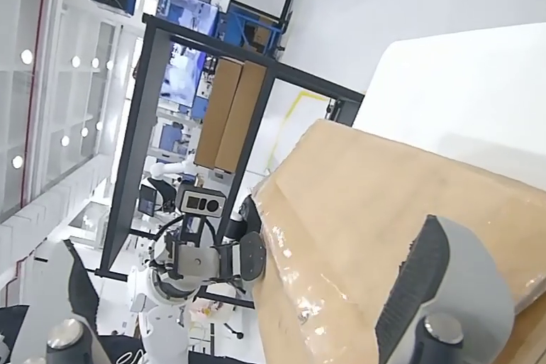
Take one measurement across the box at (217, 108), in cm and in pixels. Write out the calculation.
True size ≈ 30.1 cm
Opposite edges: (202, 166), (231, 60)
Apparent size = √((231 − 202)² + (166 − 60)²) = 110 px
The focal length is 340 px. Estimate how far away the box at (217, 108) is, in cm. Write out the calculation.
Distance = focal length × true size ÷ apparent size = 340 × 30.1 ÷ 110 = 93.0 cm
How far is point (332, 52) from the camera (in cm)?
262.6
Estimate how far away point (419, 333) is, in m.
0.073
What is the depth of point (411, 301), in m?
0.085
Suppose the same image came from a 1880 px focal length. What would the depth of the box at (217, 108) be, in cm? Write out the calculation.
Distance = focal length × true size ÷ apparent size = 1880 × 30.1 ÷ 110 = 514.4 cm
